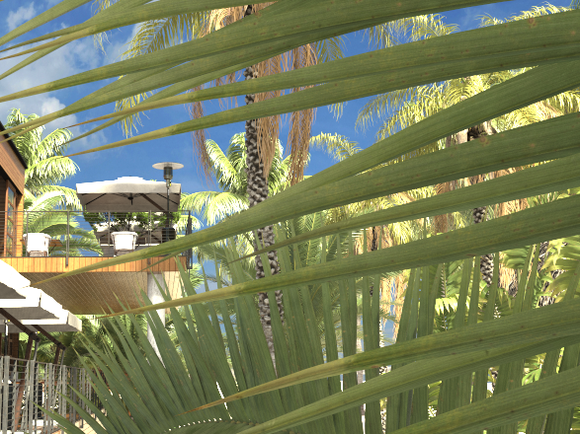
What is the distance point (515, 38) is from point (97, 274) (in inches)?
742

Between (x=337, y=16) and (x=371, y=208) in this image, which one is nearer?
(x=337, y=16)

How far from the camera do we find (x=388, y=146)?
0.31m

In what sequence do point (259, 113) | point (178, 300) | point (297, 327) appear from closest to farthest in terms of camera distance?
point (178, 300)
point (259, 113)
point (297, 327)

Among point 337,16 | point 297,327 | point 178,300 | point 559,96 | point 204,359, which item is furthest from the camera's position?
point 559,96

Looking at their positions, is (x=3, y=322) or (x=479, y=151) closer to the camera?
(x=479, y=151)

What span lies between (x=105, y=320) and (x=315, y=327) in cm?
2965

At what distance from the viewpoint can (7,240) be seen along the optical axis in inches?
924

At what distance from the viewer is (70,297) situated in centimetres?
2338

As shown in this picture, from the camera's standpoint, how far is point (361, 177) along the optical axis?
0.26m

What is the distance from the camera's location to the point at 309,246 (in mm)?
17502

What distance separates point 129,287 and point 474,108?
2152 cm

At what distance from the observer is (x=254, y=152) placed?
51.3 feet

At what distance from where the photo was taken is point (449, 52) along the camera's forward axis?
0.80ft

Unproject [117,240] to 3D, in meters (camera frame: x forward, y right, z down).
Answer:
(19.75, -3.94, 0.53)

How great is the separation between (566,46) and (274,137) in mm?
14594

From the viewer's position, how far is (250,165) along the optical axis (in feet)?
51.3

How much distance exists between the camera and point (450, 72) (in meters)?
0.27

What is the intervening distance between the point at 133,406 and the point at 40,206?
34652mm

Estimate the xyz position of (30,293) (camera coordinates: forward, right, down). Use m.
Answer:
(10.84, -3.27, 0.97)

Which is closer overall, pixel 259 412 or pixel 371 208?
pixel 259 412

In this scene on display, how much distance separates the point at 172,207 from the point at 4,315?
1056 cm

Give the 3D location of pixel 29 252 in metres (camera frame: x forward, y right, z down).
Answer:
(19.87, -6.02, 0.81)
